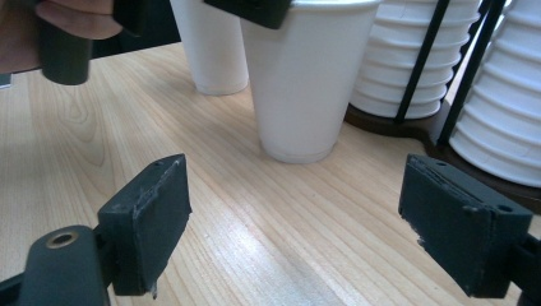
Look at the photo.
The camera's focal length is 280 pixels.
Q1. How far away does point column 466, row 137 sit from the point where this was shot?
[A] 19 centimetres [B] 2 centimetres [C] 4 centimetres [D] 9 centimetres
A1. A

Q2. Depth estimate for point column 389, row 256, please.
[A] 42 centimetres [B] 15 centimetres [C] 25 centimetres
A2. B

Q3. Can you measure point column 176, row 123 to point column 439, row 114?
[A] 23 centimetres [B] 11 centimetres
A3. A

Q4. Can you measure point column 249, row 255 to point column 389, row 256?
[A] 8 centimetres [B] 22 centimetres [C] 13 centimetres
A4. A

